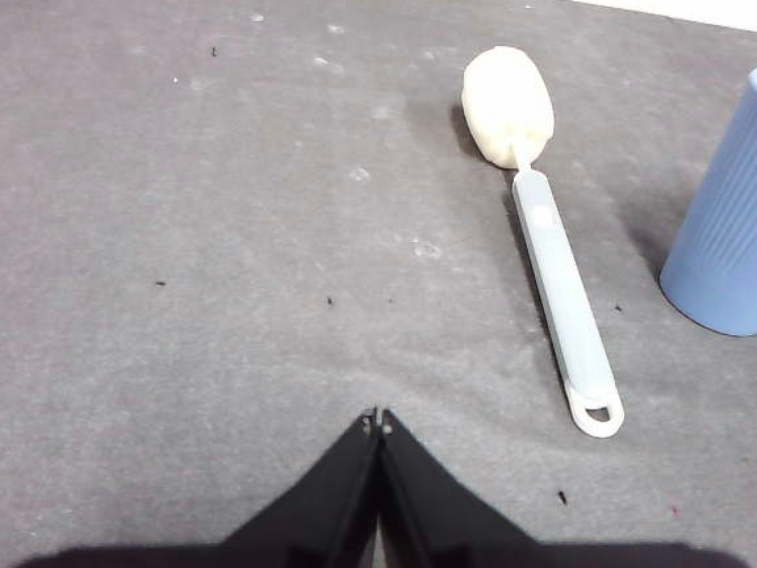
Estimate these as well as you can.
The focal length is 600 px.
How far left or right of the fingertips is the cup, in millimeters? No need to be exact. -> right: 161
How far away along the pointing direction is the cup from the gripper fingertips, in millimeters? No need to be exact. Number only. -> 151
